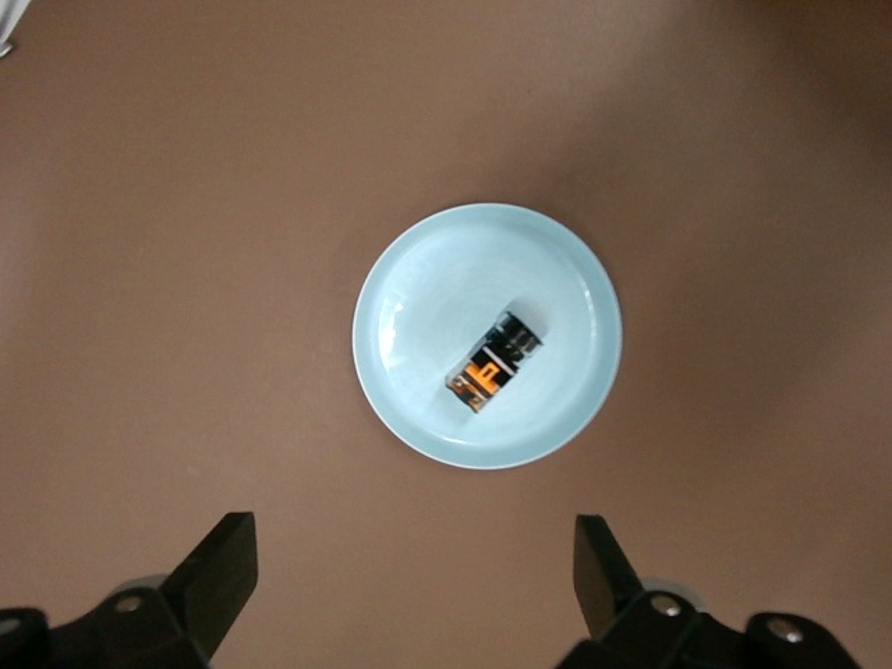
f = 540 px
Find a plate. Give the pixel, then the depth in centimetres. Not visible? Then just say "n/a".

(418, 298), 37.9cm

